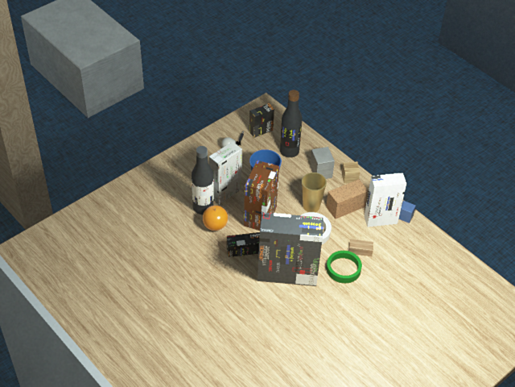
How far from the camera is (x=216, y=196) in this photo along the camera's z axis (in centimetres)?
256.5

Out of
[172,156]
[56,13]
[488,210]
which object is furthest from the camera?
[56,13]

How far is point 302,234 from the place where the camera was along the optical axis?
224.9 cm

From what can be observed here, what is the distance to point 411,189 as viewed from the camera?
392.1 cm

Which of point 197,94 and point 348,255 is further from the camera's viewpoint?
point 197,94

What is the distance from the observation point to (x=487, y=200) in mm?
3889

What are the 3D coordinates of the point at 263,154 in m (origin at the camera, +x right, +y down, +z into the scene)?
(0.017, -0.113, 2.611)

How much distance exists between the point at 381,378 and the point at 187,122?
2182 mm

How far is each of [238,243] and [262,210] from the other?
113 millimetres

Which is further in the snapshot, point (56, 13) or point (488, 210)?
point (56, 13)

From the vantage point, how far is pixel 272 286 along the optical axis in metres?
2.397

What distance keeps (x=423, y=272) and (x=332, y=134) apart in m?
1.766

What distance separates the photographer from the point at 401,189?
2.442 m

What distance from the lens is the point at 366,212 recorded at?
2534mm

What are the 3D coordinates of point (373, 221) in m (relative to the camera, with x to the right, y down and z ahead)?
(0.326, 0.078, 2.528)

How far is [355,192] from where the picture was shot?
2.537 meters

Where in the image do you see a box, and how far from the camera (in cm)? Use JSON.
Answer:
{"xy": [226, 172], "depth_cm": 251.2}

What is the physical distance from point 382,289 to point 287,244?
0.310 m
